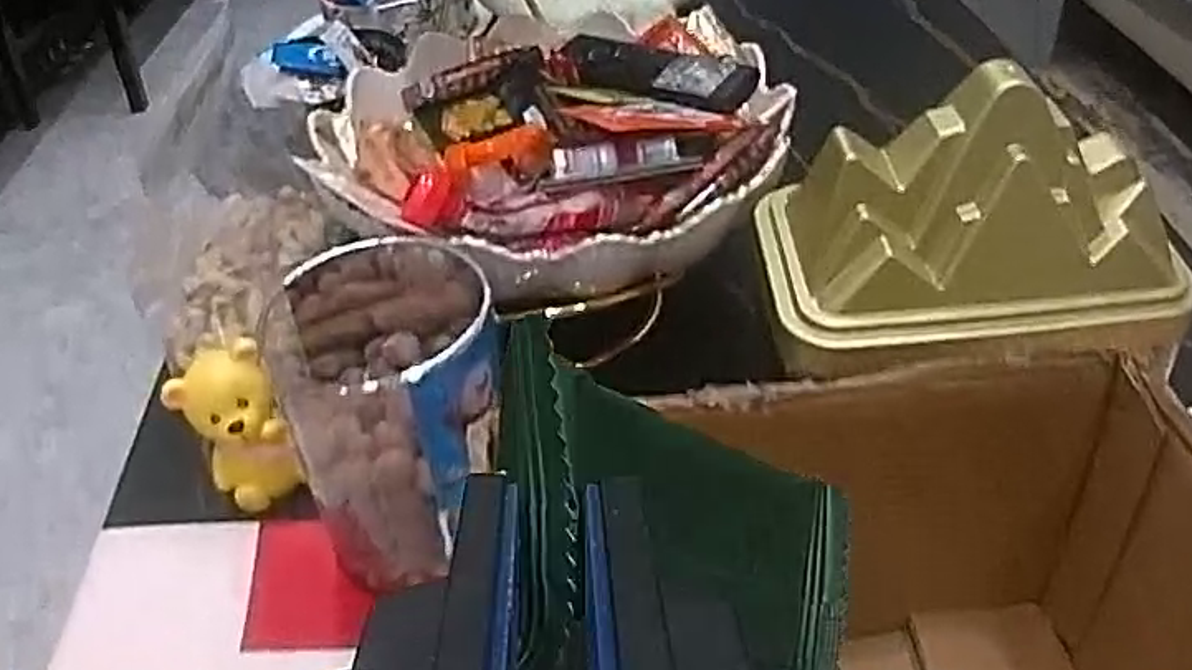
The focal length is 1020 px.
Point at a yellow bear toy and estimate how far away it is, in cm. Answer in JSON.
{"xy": [225, 396], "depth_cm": 47.8}
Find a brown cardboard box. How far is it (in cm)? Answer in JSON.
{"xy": [1060, 574], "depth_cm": 37.1}
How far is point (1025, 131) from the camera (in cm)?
40.2
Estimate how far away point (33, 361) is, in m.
1.305
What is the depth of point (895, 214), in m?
0.423
